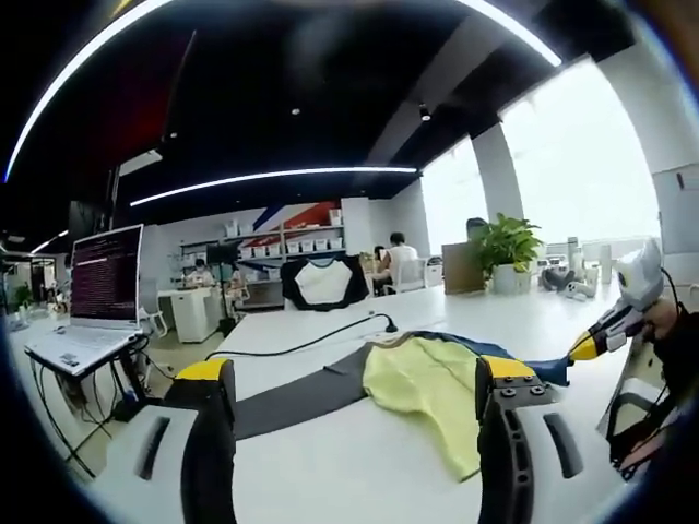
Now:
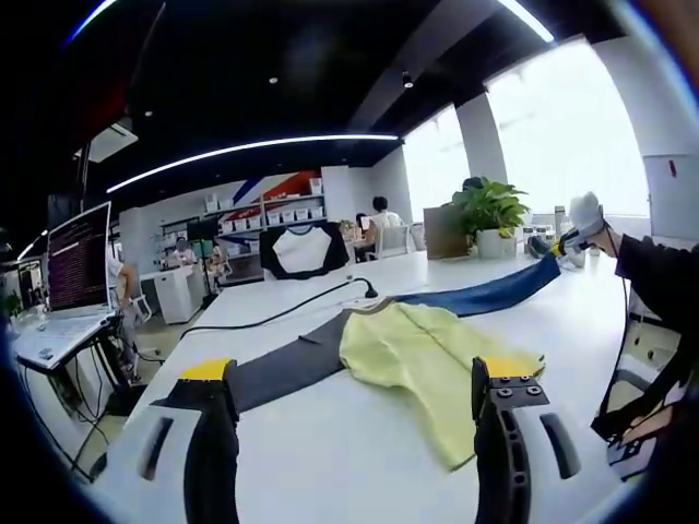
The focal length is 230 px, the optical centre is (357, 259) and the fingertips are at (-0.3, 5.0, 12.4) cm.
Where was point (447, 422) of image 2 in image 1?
[460, 443]
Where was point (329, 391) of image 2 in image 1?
[351, 416]
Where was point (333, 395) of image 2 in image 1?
[355, 420]
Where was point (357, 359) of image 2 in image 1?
[379, 388]
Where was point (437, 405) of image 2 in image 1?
[451, 428]
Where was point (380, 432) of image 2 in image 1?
[399, 451]
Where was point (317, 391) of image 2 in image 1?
[340, 416]
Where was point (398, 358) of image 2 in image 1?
[416, 387]
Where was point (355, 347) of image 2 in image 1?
[377, 377]
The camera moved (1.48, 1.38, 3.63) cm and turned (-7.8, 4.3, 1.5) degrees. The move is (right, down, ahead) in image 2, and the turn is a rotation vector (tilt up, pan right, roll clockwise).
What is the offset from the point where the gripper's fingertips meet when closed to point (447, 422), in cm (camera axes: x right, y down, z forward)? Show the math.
Same point in image 1: (460, 443)
Lens distortion: too large to triangulate
Depth ≈ 17.5 cm
Right of the camera ≈ 9.1 cm
Down from the camera ≈ 16.5 cm
Offset = (right, down, depth) − fingertips = (9.1, 16.5, 17.5) − (-0.3, 5.0, 12.4) = (9.4, 11.5, 5.1) cm
Between the fingers? no
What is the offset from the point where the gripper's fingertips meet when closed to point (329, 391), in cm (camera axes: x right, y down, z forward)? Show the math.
Same point in image 1: (351, 416)
Lens distortion: too large to triangulate
Depth ≈ 26.3 cm
Right of the camera ≈ -3.7 cm
Down from the camera ≈ 17.2 cm
Offset = (right, down, depth) − fingertips = (-3.7, 17.2, 26.3) − (-0.3, 5.0, 12.4) = (-3.4, 12.2, 13.9) cm
Between the fingers? no
